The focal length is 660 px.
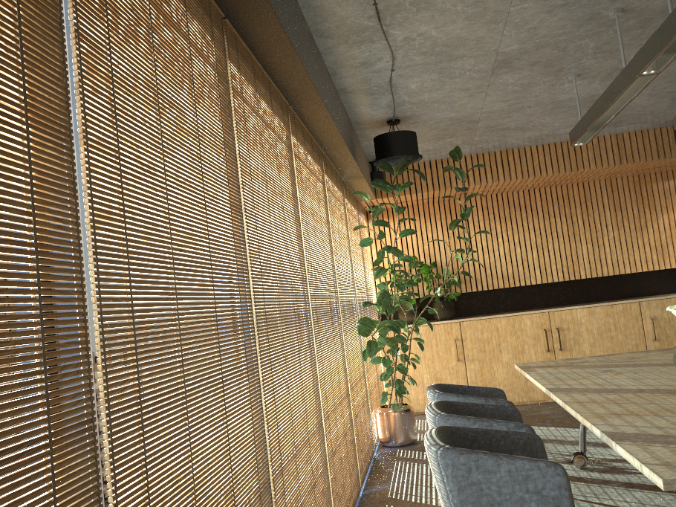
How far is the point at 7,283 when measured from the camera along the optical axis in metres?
1.28

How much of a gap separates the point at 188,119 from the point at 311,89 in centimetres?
198

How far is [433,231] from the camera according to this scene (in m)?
10.1

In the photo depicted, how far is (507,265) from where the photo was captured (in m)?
9.97

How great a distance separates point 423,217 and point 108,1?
8485 mm

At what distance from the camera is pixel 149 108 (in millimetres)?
2093

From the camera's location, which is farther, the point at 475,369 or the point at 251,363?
the point at 475,369

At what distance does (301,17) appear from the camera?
4.05 m

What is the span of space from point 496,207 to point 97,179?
8866 mm

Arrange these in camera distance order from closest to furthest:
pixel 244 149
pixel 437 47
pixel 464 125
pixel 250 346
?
pixel 250 346
pixel 244 149
pixel 437 47
pixel 464 125

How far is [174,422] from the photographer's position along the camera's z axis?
1.99 metres

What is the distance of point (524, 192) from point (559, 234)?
2.68 feet

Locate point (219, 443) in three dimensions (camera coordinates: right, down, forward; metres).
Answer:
(-0.43, 0.68, 2.38)

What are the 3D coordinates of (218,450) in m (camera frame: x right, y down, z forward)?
(-0.42, 0.70, 2.34)

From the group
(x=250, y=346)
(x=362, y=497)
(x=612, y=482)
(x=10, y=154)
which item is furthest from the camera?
(x=362, y=497)

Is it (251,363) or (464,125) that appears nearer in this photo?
(251,363)

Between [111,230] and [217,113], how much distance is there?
1233 millimetres

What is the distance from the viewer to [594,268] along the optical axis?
975 centimetres

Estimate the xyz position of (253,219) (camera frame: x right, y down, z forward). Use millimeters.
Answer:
(-414, -166, 3235)

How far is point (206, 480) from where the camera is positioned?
219 centimetres

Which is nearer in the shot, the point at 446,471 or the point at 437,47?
the point at 446,471

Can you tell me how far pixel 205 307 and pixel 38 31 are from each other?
3.74 feet

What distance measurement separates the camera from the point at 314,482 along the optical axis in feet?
12.7
